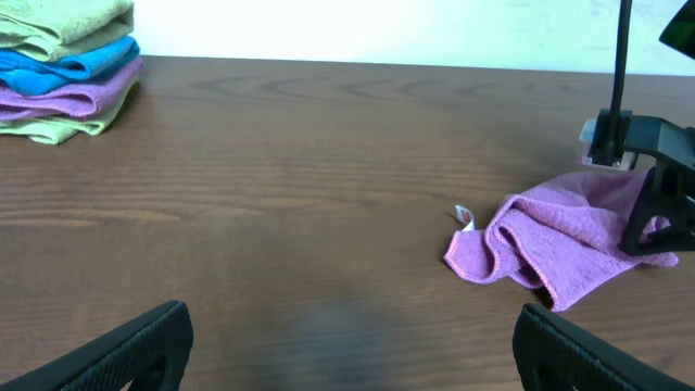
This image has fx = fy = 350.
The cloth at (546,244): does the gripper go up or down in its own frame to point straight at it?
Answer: down
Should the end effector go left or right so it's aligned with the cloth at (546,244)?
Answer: right
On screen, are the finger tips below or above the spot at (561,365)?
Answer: above
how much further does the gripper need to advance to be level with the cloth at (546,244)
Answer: 19.1 centimeters
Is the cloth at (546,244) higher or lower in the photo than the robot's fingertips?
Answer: higher
